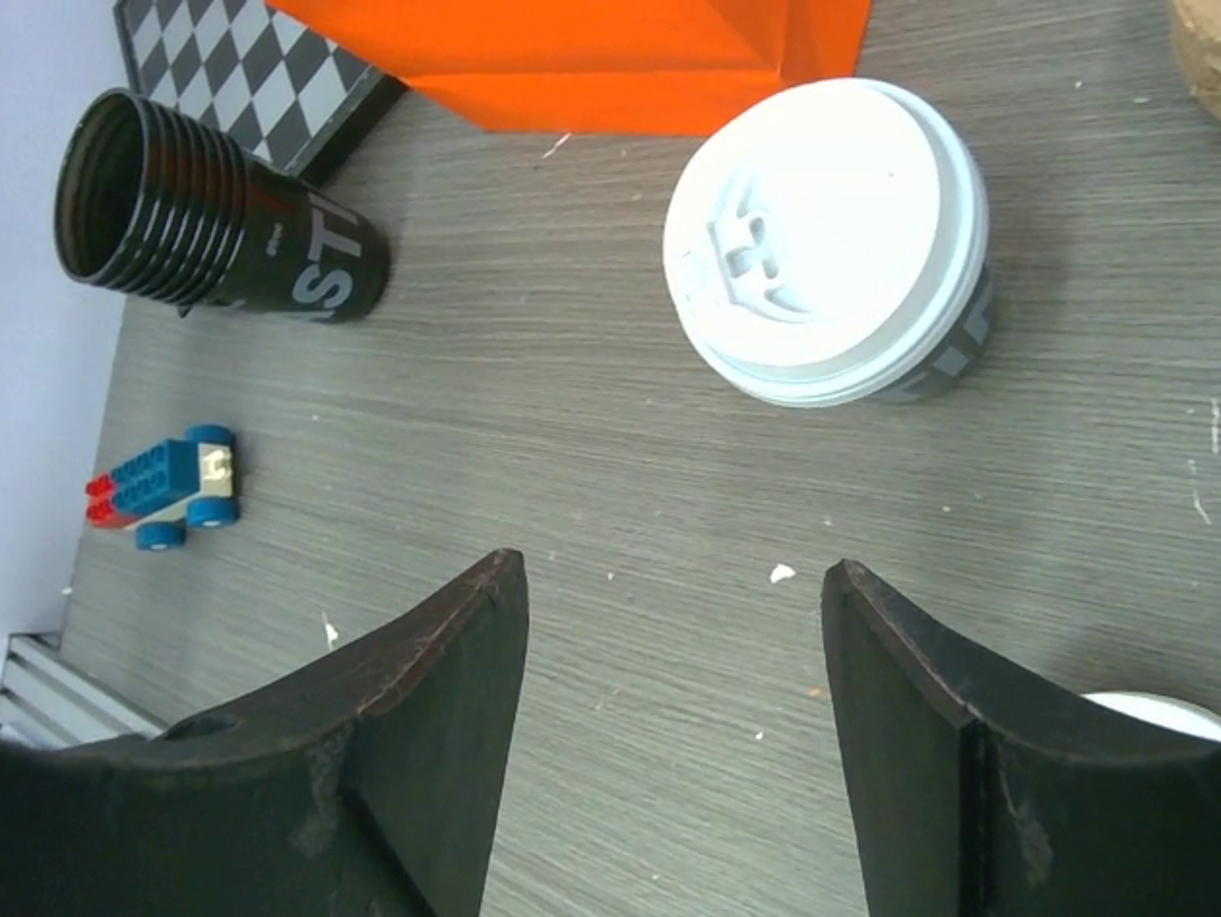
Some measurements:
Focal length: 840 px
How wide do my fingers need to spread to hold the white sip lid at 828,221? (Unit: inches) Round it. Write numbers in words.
three inches
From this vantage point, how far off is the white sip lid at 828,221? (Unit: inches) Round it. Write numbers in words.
nine inches
